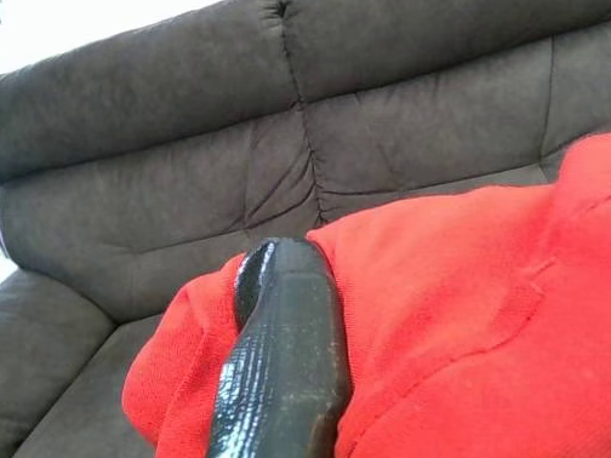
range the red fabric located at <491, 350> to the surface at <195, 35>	90.3cm
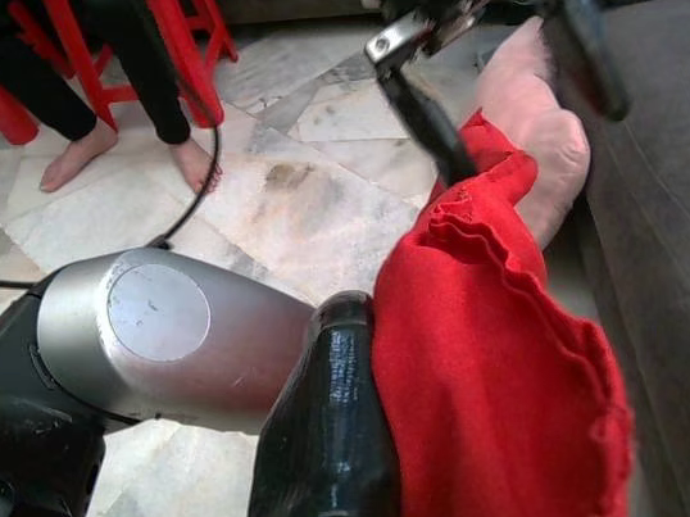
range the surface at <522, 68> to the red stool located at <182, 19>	77.4cm
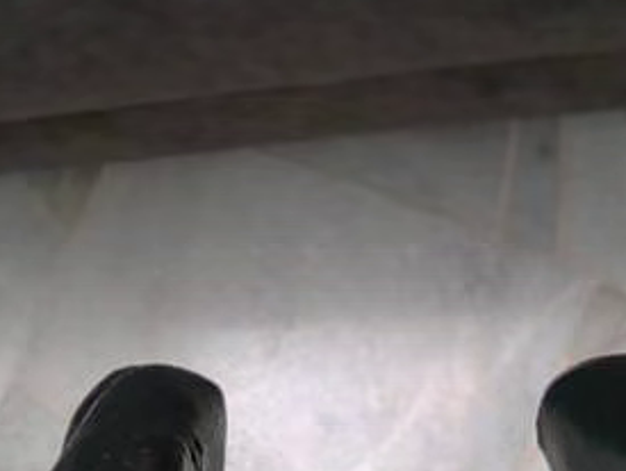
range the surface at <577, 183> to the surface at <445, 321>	14.6cm
